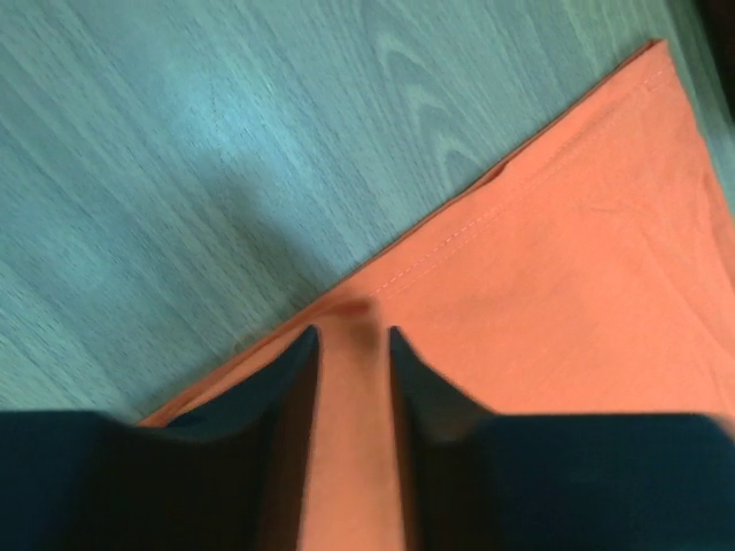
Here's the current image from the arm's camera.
Which is farther out, point (151, 134) or point (298, 513)? point (151, 134)
What's the depth of point (160, 107) in this frame? Roughly is fine. 15 cm
Determine whether point (326, 70) is positioned at a distance of less than 7 cm from the camera. nope
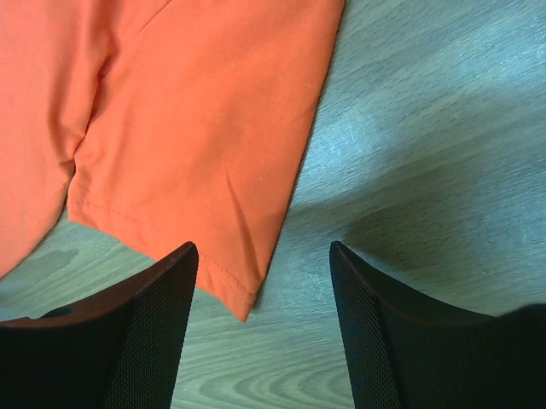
Which is farther out, point (147, 183) or point (504, 283)? point (147, 183)
What's the depth of point (47, 54) in this frame? Roughly is fine. 20 cm
Determine whether point (403, 271) is positioned at a distance of less than 7.9 cm from the camera. nope
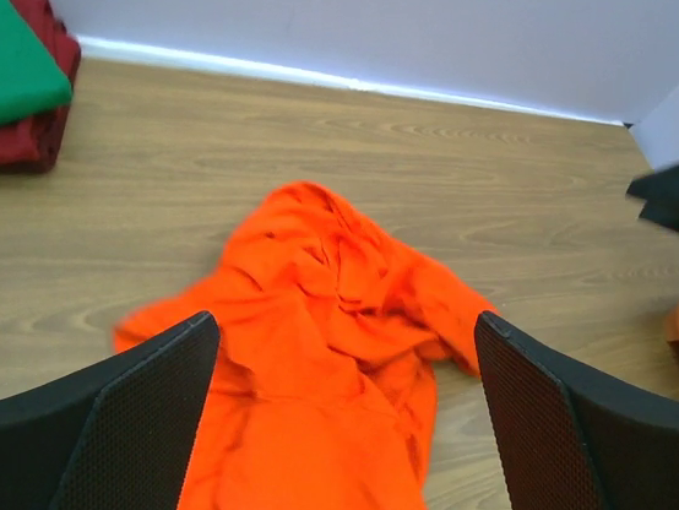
Which is farther out, point (642, 308) or point (543, 141)? point (543, 141)
What's the depth of point (96, 61) in this frame? Roughly is fine. 54 cm
Determine whether point (140, 45) is positioned at a distance of less than 40 cm from the camera. nope
